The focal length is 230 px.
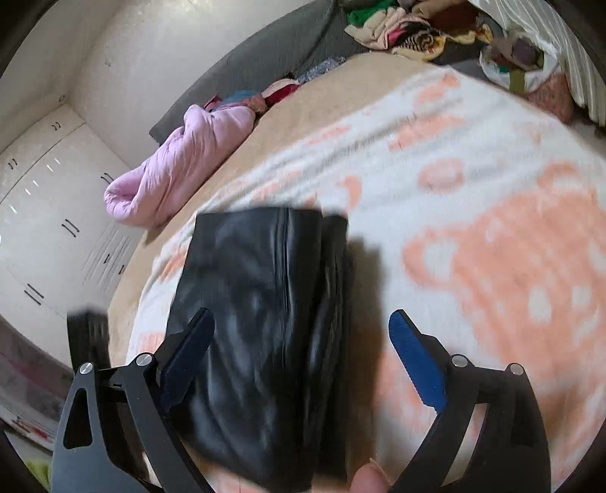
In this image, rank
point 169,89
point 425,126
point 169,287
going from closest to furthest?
1. point 425,126
2. point 169,287
3. point 169,89

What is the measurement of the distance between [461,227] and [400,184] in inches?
4.28

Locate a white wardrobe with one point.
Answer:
[49,212]

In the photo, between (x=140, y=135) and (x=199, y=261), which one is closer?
(x=199, y=261)

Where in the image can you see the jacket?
(257, 322)

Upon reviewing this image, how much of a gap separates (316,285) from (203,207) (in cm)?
58.9

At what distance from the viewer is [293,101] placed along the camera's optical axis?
3.487ft

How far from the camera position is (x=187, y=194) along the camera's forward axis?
98.8 cm

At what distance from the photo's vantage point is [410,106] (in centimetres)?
37.1

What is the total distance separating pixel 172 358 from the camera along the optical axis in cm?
6.9

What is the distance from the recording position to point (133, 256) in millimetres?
1237

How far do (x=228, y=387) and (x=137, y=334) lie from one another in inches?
21.88

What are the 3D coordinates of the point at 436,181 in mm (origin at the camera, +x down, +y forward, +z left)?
(-82, 237, -164)

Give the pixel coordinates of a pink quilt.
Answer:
(177, 170)

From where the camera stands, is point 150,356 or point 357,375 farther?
point 357,375

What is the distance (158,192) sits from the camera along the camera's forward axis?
36.55 inches

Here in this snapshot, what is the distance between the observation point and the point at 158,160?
89.0cm

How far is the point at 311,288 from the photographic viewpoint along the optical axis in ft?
0.562

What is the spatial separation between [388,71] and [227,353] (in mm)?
941

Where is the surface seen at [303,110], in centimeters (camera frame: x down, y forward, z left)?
(-55.0, 80.8, -0.8)
